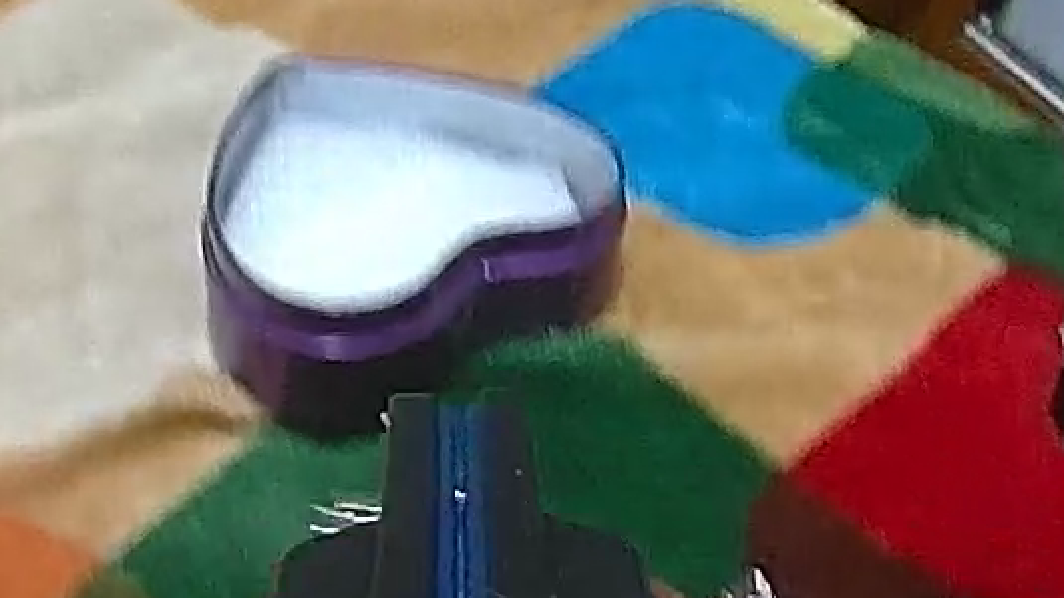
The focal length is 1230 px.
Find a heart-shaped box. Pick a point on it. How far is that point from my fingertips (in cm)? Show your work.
Where the fingertips would meet: pixel (462, 444), depth ≈ 13.1 cm
Heart-shaped box: pixel (414, 217), depth ≈ 28.5 cm
Forward = object depth − fingertip depth = 28.5 − 13.1 = 15.4 cm
Right of the fingertips ≈ -1.1 cm
Down from the fingertips ≈ -1.3 cm
Total distance = √(forward² + right² + down²) = √(15.4² + (-1.1)² + (-1.3)²) = 15.5 cm
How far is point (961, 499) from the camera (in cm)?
25.6
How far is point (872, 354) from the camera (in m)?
0.280
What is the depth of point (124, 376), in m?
0.264
